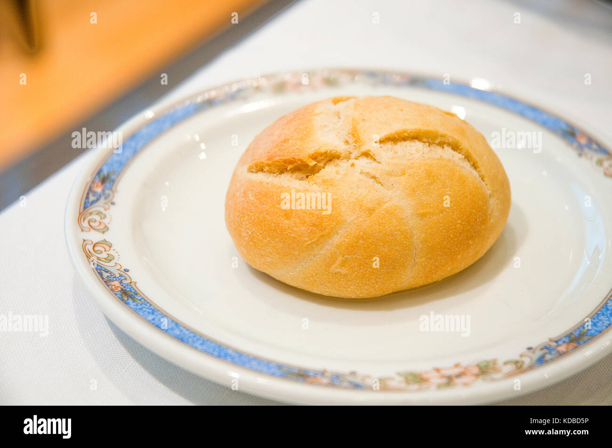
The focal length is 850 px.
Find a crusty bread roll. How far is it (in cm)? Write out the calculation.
Position in the image: (367, 197)
Edge pixels: (225, 207), (509, 187)
Apparent span = sqrt((509 - 225)**2 + (207 - 187)**2) = 285 px
True span ~ 9.2 cm
Distance = focal length * true span / apparent span = 850 * 9.2 / 285 = 27.4 cm
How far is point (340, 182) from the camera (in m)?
0.272
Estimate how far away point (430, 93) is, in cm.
36.0
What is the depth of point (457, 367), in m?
0.247
